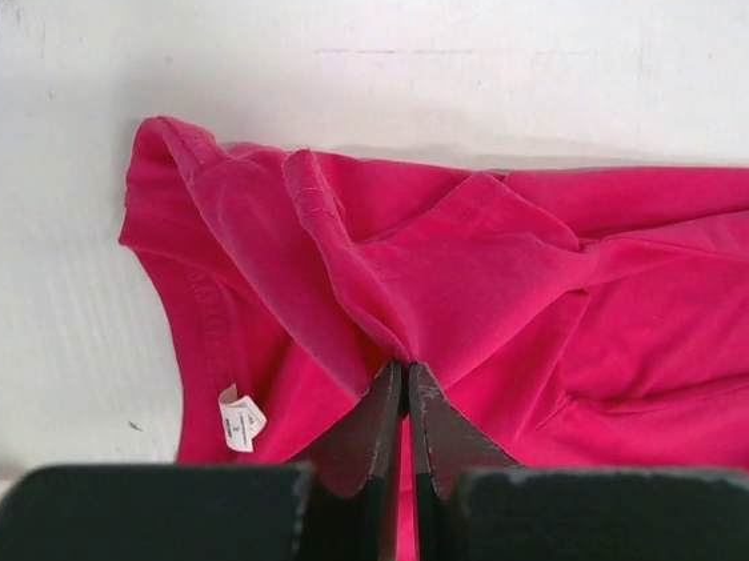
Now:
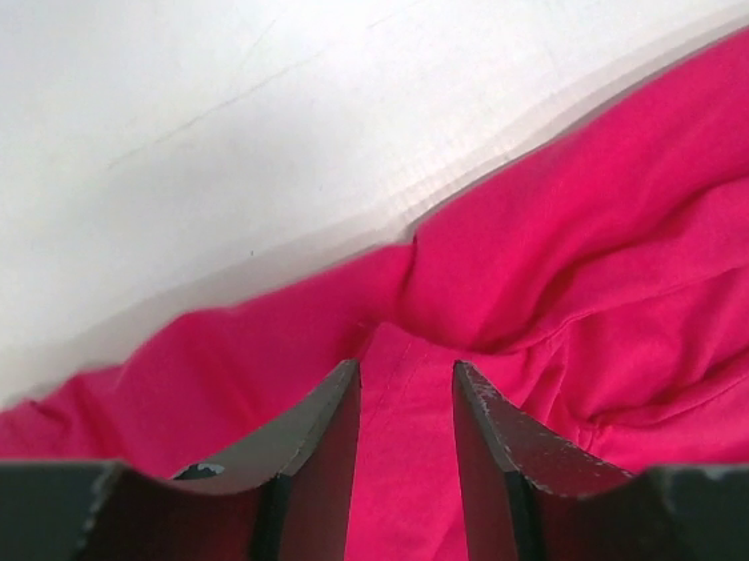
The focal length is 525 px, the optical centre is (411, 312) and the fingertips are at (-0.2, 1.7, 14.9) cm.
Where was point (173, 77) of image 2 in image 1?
[394, 14]
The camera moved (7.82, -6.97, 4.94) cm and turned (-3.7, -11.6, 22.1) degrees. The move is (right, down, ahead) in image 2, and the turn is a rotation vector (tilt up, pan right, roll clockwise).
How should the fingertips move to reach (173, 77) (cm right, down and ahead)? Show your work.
In image 1: (394, 14)
Lens distortion: small
Without the rotation = (394, 14) rotated by (3.7, 11.6, -22.1) degrees = (378, -20)
Parallax in x = 378 - 173 = 205 px
Pixels from centre = 378 - 411 = -33 px
Depth = (focal length × move right - pixels from centre × move ahead) / parallax = (525 × 7.82 - (-33) × 4.94) / 205 = (4105.5 - (-163.02)) / 205 = 4268.52 / 205 = 20.8 cm
Right of the camera = (x - centre x) × depth / focal length = (173 - 411) × 20.8 / 525 = -9.4 cm
Down from the camera = (y - centre y) × depth / focal length = (77 - 312) × 20.8 / 525 = -9.3 cm
Offset = (right, down, depth) - fingertips = (-9.4, -9.3, 20.8) - (-0.2, 1.7, 14.9) = (-9.2, -11.0, 5.9) cm
Would the fingertips close on that exact spot? no
